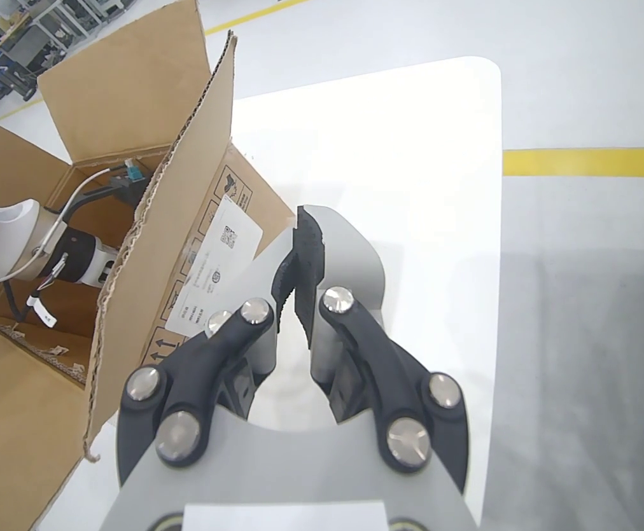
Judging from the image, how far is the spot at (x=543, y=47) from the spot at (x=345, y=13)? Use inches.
43.9 inches
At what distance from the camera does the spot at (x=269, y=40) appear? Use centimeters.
182.2 centimeters
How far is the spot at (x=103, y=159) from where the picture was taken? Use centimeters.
36.5 centimeters
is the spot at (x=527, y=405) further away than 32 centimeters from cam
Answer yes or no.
yes
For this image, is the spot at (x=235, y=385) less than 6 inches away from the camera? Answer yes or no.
yes
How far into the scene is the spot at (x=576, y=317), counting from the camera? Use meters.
0.777 meters
